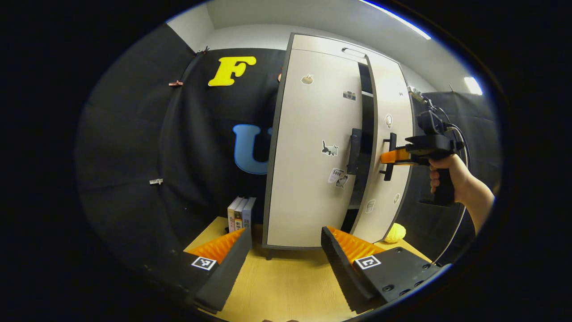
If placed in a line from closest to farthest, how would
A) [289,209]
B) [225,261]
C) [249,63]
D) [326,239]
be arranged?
[225,261] < [326,239] < [289,209] < [249,63]

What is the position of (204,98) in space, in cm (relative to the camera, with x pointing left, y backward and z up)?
(50.7, -71.4, 46.5)

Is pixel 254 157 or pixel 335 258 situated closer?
pixel 335 258

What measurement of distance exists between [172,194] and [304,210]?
0.886 meters

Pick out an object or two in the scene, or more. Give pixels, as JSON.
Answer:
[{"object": "table", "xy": [286, 286]}, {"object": "shoe cabinet", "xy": [330, 42]}]

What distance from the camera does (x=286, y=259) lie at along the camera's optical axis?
49.2cm

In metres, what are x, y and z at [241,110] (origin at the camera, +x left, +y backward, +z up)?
(0.253, -0.761, 0.351)

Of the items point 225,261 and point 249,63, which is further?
point 249,63

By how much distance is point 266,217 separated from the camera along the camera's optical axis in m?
0.429

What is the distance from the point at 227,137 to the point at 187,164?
1.104ft

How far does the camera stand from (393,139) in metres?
0.249

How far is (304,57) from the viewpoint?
1.188 feet

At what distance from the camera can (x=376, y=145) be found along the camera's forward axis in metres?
0.286

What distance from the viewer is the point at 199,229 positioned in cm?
83.1

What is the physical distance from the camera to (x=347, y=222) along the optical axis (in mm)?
430

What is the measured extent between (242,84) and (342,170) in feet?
2.620

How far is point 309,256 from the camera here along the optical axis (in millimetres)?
514

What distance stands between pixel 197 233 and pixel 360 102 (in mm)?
1320
